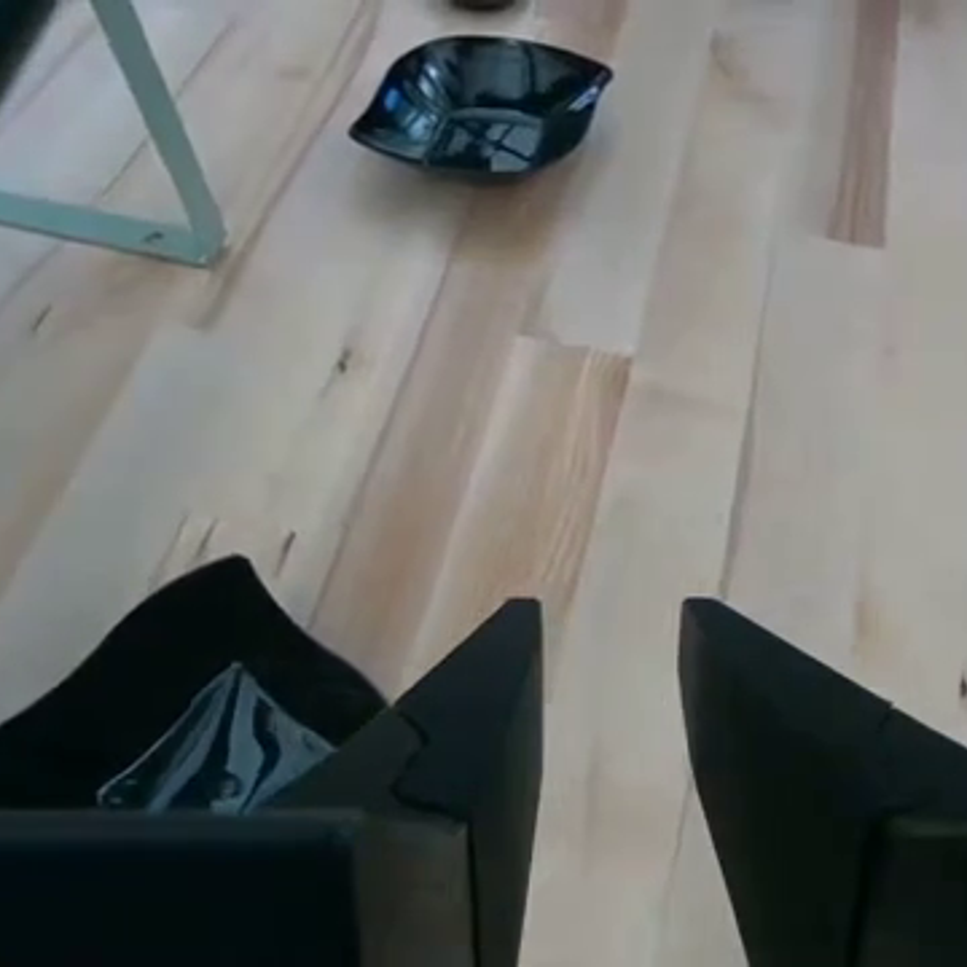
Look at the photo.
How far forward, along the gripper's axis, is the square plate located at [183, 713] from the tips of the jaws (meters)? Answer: 0.117 m
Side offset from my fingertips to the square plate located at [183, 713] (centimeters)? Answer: 11.3 cm left
